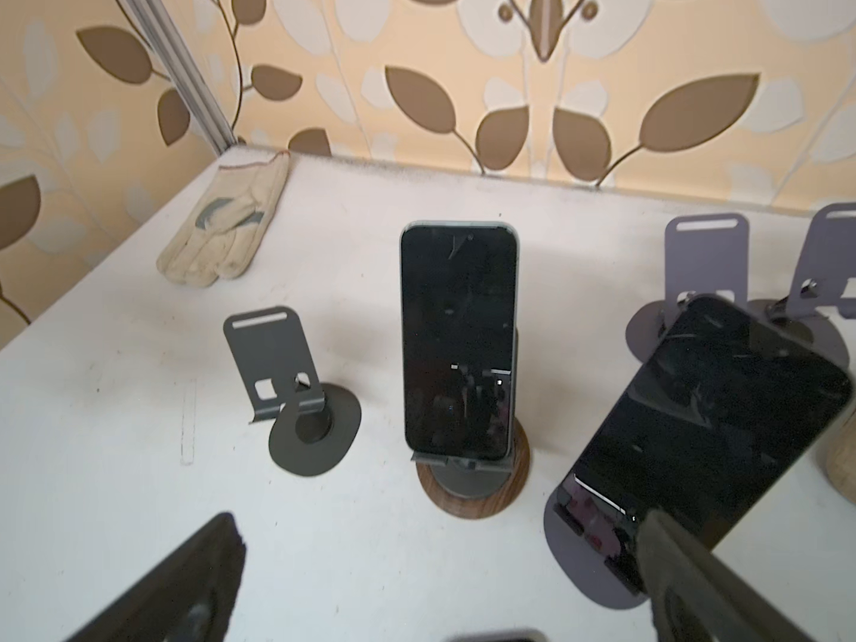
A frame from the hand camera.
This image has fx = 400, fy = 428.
Q: To pick up the phone at (456, 258), how wide is it across? A rough figure will do.
A: 0.07 meters
Q: How much does the phone at (456, 258) measure along its longest side? A rough figure will do.
A: 0.14 meters
Q: In terms of distance to the camera, which is greater: the phone at (456, 258) or the wood-based stand at (472, 509)?
A: The wood-based stand
Q: Tell me the distance from the viewpoint to the grey stand at (285, 367). A rough figure will do.
A: 0.32 meters
